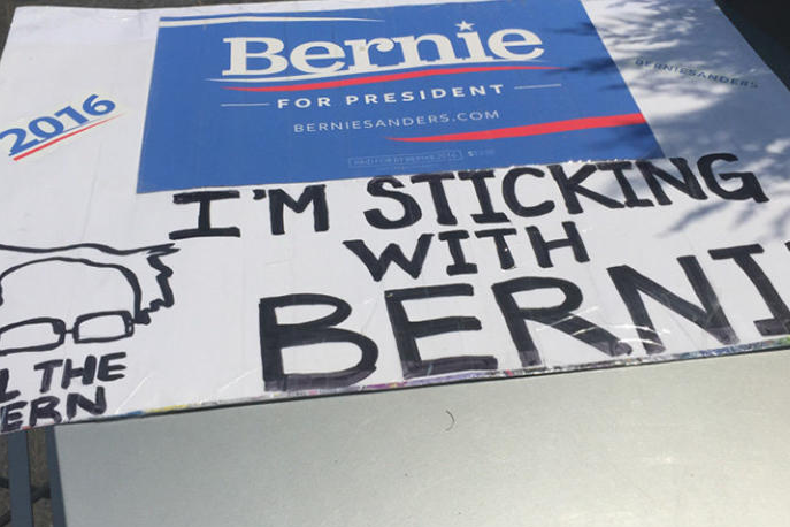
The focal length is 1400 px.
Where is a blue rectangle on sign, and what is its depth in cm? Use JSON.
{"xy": [382, 93], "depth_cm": 123.1}
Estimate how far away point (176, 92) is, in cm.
122.9
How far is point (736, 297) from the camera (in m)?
1.03
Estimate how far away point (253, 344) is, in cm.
99.7
